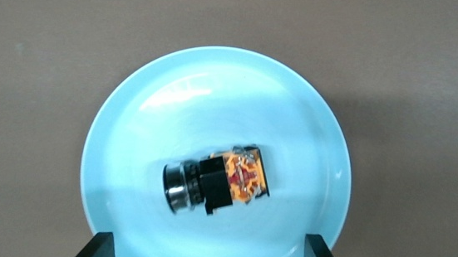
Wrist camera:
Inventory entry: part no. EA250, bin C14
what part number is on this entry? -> The part number is EA250.
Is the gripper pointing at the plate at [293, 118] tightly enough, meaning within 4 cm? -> No
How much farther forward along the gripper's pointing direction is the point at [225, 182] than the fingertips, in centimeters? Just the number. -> 4.8
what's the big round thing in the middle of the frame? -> It's a light blue plate.
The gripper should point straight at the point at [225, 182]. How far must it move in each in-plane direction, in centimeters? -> right by 0.8, then up by 2.4
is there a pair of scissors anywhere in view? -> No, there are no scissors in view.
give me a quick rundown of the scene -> A light blue round plate sits on a plain grey-brown surface. On it lies a small black cylindrical item with an orange patterned section at one end. Two dark gripper tips show at the bottom edge of the frame.
